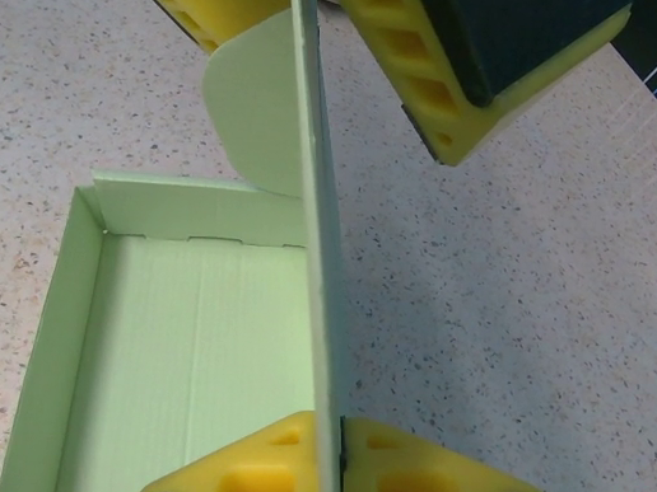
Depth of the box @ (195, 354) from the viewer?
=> roughly 21.5 cm
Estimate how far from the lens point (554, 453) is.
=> roughly 25.2 cm
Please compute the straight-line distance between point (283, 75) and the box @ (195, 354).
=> roughly 12.4 cm
